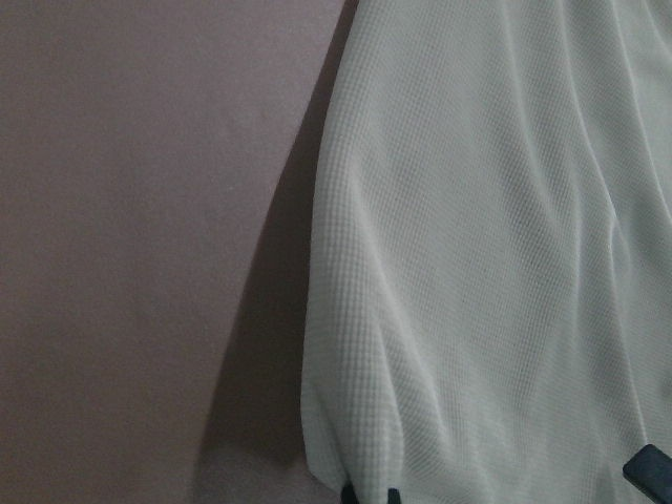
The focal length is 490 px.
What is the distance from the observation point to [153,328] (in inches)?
5.75

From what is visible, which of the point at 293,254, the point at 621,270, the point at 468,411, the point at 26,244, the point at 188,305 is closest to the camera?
the point at 26,244

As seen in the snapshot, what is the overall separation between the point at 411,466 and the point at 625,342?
0.566ft

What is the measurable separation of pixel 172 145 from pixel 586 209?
21.7 centimetres

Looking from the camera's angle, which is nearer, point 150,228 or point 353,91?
point 150,228

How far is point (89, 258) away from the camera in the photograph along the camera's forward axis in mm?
138

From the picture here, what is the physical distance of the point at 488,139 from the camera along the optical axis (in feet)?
0.76

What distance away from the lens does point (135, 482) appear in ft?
0.46

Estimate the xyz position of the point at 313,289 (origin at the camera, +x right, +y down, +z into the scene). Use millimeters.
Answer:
(-8, 11, 163)

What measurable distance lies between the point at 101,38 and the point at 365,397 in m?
0.13

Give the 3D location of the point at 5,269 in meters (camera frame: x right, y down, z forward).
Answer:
(-0.086, 0.004, 0.127)

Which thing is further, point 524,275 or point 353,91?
point 524,275

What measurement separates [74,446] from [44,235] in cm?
5.8

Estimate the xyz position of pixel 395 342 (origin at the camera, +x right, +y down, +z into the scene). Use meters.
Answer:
(0.020, 0.031, 0.169)

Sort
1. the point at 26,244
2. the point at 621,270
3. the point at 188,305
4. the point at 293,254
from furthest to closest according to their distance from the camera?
the point at 621,270 → the point at 293,254 → the point at 188,305 → the point at 26,244

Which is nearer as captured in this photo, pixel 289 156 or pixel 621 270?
pixel 289 156

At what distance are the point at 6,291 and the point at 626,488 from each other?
0.32m

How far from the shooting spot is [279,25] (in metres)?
0.18

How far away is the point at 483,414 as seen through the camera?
212 millimetres

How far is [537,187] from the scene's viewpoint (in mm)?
246

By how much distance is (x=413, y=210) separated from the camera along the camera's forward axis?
0.661 ft

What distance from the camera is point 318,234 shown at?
0.17 metres

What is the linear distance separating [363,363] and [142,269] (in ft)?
0.24
